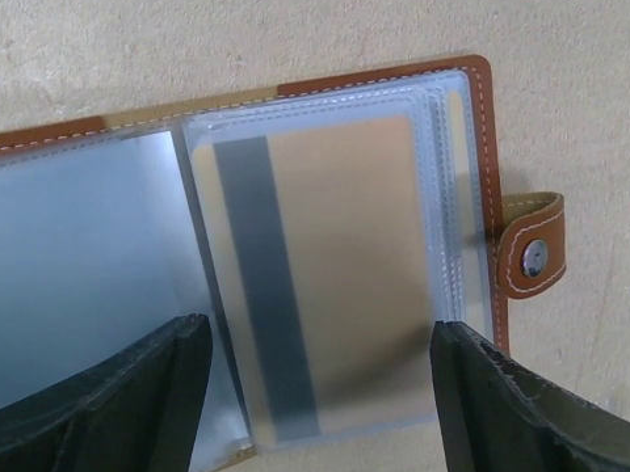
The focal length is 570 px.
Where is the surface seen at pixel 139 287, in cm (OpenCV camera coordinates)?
(-4.4, 1.3, 14.5)

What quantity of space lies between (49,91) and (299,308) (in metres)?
0.085

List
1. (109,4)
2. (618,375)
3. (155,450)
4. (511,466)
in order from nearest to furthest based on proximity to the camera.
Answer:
(511,466), (155,450), (109,4), (618,375)

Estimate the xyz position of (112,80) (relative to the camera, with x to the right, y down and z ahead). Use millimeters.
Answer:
(-51, -39, 145)

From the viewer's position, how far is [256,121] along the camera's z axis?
14.6 centimetres

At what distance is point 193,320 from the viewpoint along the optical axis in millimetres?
140

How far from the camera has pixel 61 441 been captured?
0.248ft

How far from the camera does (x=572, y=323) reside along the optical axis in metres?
0.181

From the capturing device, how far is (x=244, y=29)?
0.146 m

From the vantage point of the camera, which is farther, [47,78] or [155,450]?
[47,78]

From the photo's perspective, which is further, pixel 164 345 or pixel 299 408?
pixel 299 408

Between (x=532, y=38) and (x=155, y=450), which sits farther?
(x=532, y=38)

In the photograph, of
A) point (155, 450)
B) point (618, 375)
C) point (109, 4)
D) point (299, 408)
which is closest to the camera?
point (155, 450)

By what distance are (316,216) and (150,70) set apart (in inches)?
2.23

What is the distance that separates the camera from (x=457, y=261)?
0.529ft

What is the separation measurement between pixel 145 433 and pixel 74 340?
5.1 cm

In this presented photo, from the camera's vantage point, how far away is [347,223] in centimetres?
15.5

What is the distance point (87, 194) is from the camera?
0.457 feet

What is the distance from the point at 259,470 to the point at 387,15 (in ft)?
0.465

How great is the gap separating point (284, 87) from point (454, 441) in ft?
0.317

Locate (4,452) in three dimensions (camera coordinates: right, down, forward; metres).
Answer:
(-0.034, 0.024, 0.065)

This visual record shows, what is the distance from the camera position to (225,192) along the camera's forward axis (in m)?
0.147
